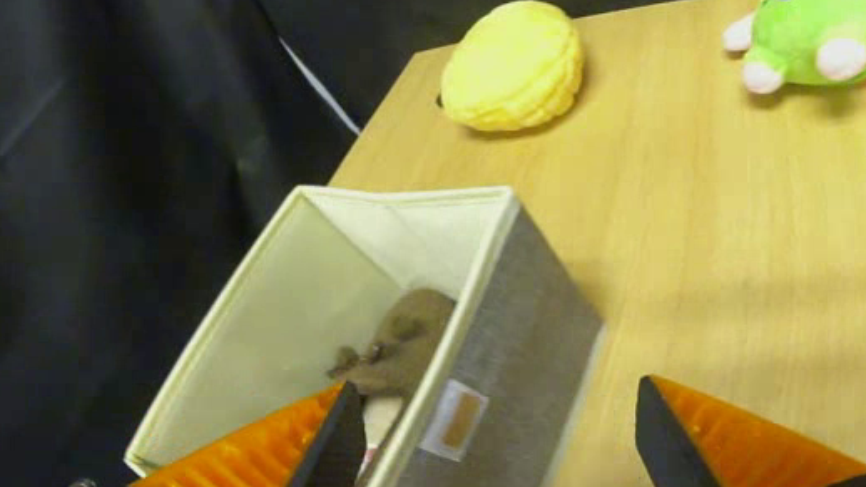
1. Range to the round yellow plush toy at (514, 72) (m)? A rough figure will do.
Roughly 0.54 meters from the viewpoint.
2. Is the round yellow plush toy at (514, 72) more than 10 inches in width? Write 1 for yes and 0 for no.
0
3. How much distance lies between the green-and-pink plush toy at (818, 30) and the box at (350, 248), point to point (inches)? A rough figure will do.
I'd say 16 inches.
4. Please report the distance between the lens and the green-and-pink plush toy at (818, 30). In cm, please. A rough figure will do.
About 37 centimeters from the camera.
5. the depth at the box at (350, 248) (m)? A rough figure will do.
Depth: 0.40 meters.
